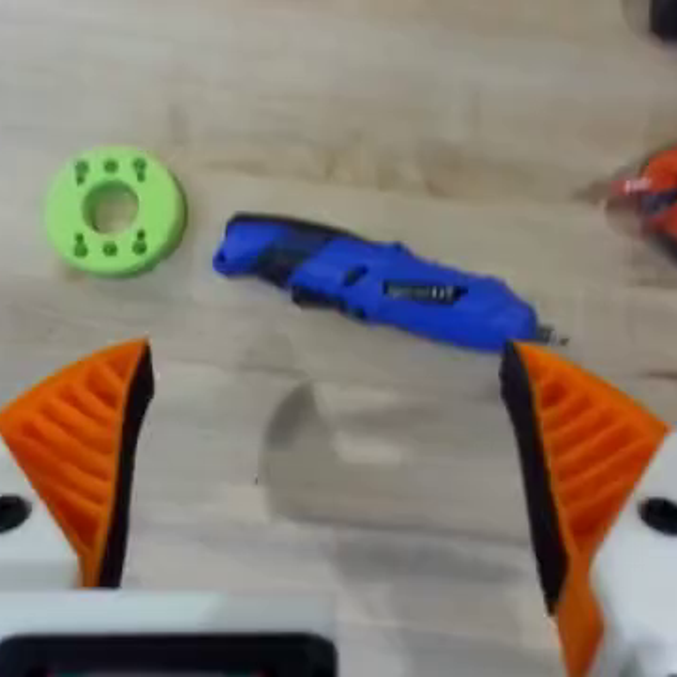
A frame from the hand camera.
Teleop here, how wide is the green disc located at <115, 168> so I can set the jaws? Roughly 9 cm.
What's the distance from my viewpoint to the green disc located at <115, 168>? I'd estimate 46 cm.
